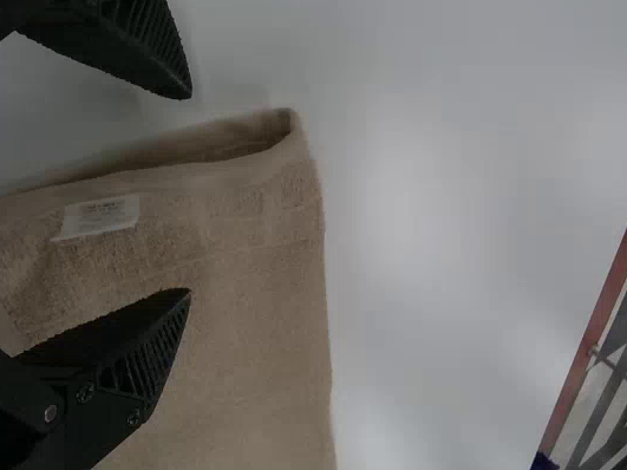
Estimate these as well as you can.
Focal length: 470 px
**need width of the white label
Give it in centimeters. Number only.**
1.3

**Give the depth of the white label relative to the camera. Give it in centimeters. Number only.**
18.0

